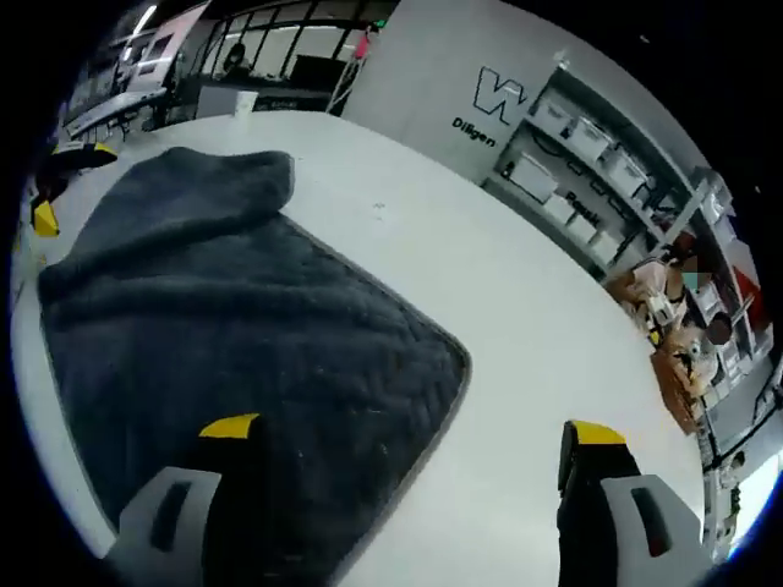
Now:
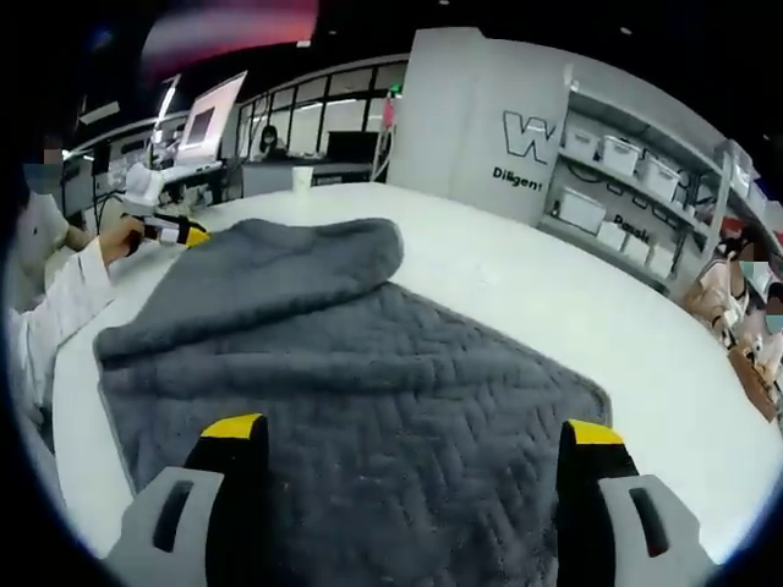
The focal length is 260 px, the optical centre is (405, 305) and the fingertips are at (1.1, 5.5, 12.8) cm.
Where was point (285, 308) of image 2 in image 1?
[181, 235]
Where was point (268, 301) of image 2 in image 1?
[168, 229]
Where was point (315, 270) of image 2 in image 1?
[212, 198]
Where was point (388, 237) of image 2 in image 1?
[282, 171]
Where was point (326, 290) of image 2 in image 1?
[215, 217]
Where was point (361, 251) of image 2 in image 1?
[257, 182]
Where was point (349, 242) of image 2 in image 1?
[249, 173]
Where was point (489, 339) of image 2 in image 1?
[355, 278]
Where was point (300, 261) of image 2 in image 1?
[203, 189]
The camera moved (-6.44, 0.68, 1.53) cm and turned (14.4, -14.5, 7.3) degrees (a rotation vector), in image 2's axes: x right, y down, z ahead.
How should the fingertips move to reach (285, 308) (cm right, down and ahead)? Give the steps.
Same point in image 1: (181, 235)
Lens distortion: too large to triangulate
Depth by eye ~ 22.3 cm
Right of the camera ~ -11.1 cm
Down from the camera ~ 0.3 cm
Offset = (right, down, depth) - fingertips = (-11.1, 0.3, 22.3) - (1.1, 5.5, 12.8) = (-12.2, -5.2, 9.5) cm
Would the fingertips close on that exact spot? no
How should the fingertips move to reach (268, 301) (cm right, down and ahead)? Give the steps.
Same point in image 1: (168, 229)
Lens distortion: too large to triangulate
Depth by eye ~ 22.0 cm
Right of the camera ~ -12.8 cm
Down from the camera ~ -0.3 cm
Offset = (right, down, depth) - fingertips = (-12.8, -0.3, 22.0) - (1.1, 5.5, 12.8) = (-13.9, -5.8, 9.2) cm
Would the fingertips close on that exact spot? no
